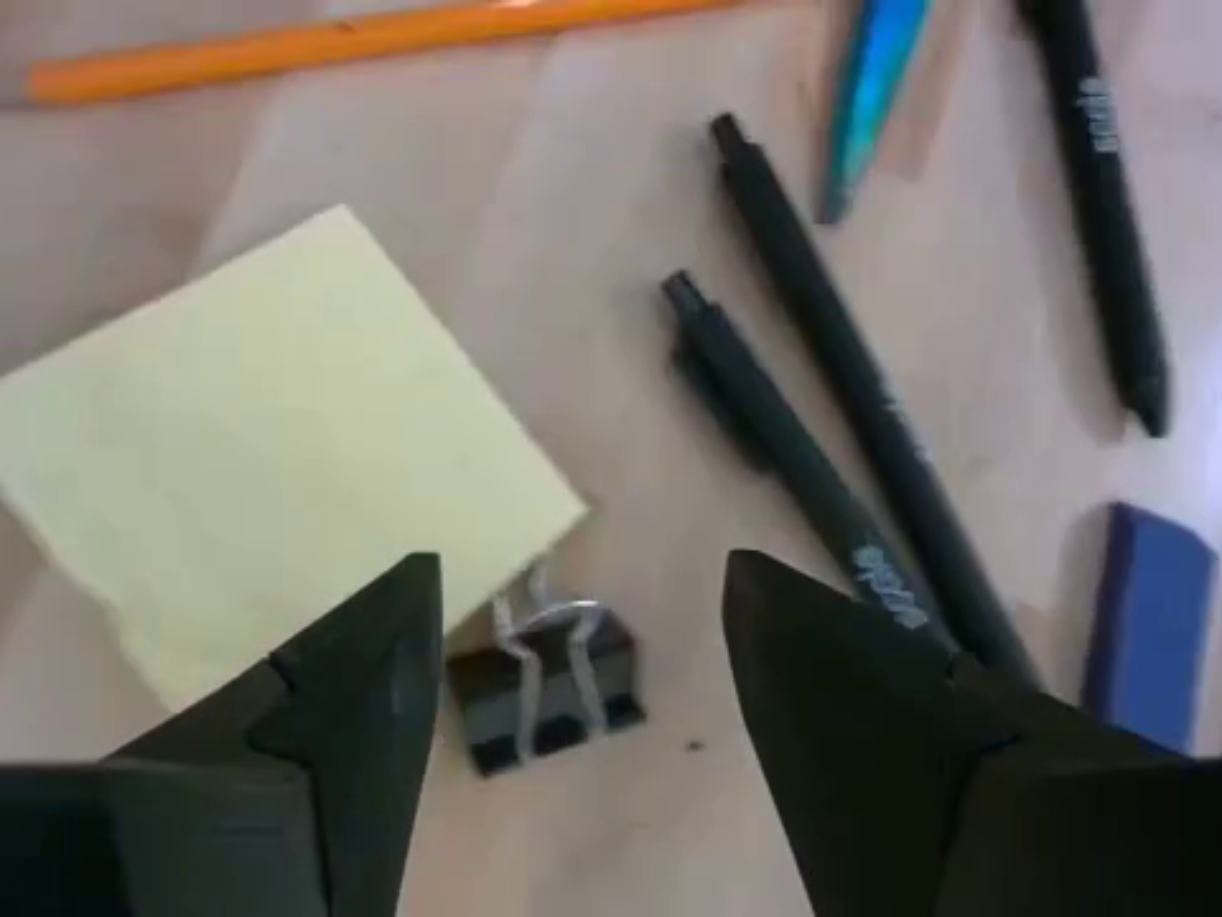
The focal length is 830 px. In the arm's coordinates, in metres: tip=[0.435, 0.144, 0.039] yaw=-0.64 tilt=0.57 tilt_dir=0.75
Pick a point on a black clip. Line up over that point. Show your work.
Black clip: pixel (540, 699)
Spot straight below the gripper: (552, 610)
Offset right in the picture ≈ -0.002 m
Offset up in the picture ≈ -0.015 m
Picture right, in the arm's axes = (cos(yaw), sin(yaw)) = (cos(-0.64), sin(-0.64)) = (0.802, -0.597)
Picture up, in the arm's axes = (-sin(yaw), cos(yaw)) = (0.597, 0.802)
Move = offset right × picture right + offset up × picture up = -0.002 × (0.802, -0.597) + (-0.015) × (0.597, 0.802) = (-0.011, -0.011) m
New position = tip + move = (0.435, 0.144) + (-0.011, -0.011) = (0.424, 0.133) m
Distance to move = √((-0.011)² + (-0.011)²) = 0.016 m
Already lined up (within 0.02 m)? 0.016 < 0.02, so yes
